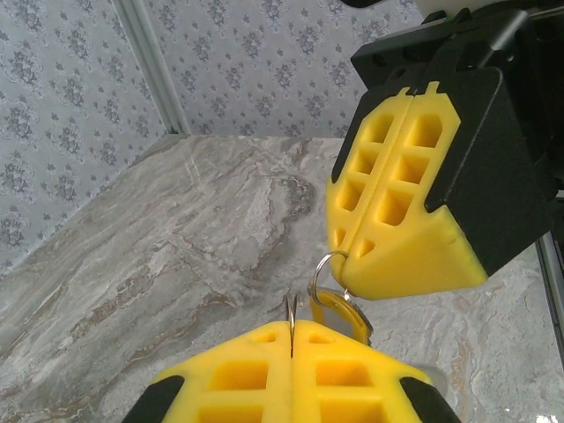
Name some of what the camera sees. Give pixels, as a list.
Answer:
- key (342, 307)

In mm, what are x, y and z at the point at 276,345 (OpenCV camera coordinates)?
(-2, 30, 76)

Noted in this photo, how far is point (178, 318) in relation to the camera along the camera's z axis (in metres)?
0.409

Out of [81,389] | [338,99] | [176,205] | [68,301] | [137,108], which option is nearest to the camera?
[81,389]

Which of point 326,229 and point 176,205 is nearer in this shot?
point 326,229

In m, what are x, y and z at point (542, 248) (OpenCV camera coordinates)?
(0.302, 0.042, 0.403)

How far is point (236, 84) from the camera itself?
0.748 m

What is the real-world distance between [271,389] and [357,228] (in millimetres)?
60

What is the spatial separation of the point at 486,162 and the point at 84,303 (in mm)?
500

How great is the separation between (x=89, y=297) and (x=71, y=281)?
0.053 m

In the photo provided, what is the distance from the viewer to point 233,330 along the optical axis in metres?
0.385

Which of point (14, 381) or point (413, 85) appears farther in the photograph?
point (14, 381)

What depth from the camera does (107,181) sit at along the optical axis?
0.705 meters

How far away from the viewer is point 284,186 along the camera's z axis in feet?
1.889

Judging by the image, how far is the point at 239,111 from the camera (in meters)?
0.792

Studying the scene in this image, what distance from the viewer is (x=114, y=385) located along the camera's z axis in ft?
1.175

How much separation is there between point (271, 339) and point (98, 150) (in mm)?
719

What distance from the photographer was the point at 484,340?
332 millimetres
